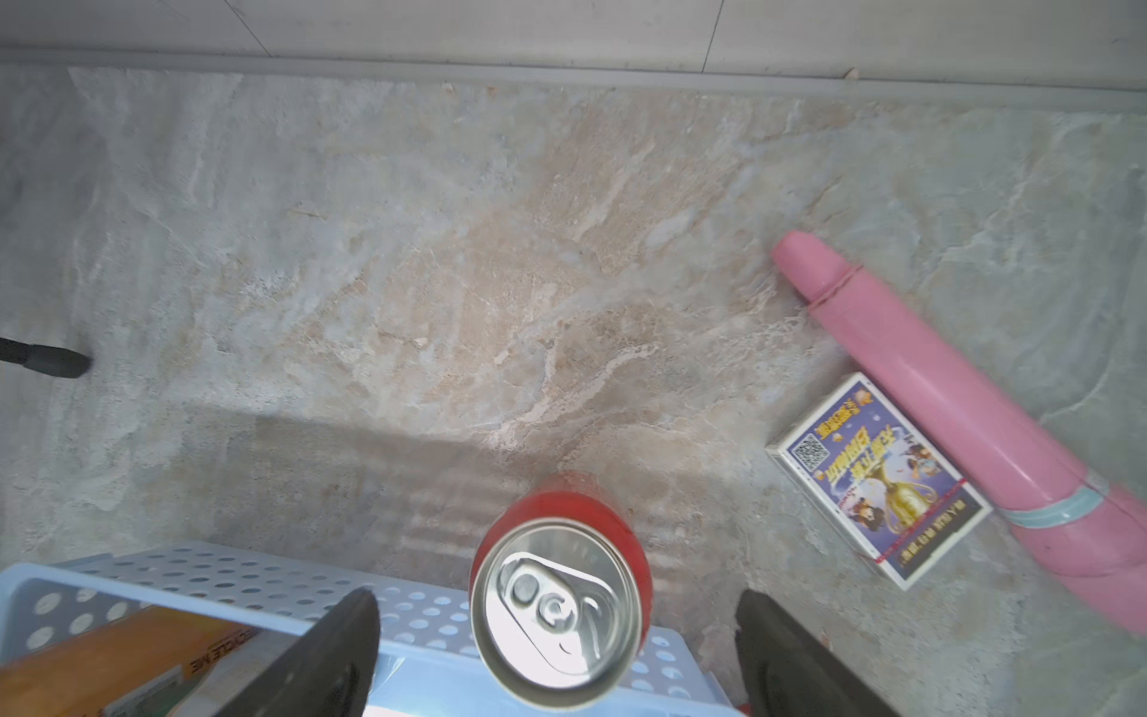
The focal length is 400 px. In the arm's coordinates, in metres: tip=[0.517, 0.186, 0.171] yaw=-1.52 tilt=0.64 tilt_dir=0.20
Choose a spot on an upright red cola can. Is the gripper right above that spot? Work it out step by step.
Upright red cola can: pixel (556, 614)
Spot straight below the gripper: (570, 567)
Offset right in the image ≈ -0.005 m
Offset up in the image ≈ -0.014 m
Image right, in the arm's axes = (cos(yaw), sin(yaw)) = (cos(-1.52), sin(-1.52)) = (0.051, -0.999)
Image up, in the arm's axes = (-sin(yaw), cos(yaw)) = (0.999, 0.051)
Move = offset right × image right + offset up × image up = -0.005 × (0.051, -0.999) + (-0.014) × (0.999, 0.051) = (-0.014, 0.004) m
Goal = tip + move = (0.517, 0.186) + (-0.014, 0.004) = (0.503, 0.190) m
Distance to move = √((-0.014)² + 0.004²) = 0.015 m
Lined up (within 0.02 m)? 0.015 < 0.02, so yes
